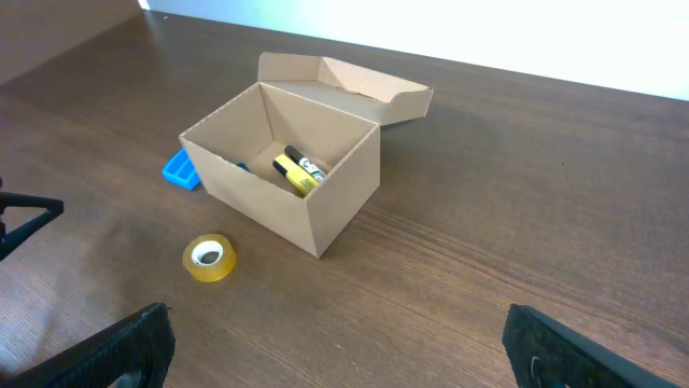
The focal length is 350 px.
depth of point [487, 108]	0.556 meters
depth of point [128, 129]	0.599 meters
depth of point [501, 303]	0.349 meters
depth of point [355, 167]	0.383 meters
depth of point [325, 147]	0.481 meters
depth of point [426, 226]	0.417 meters
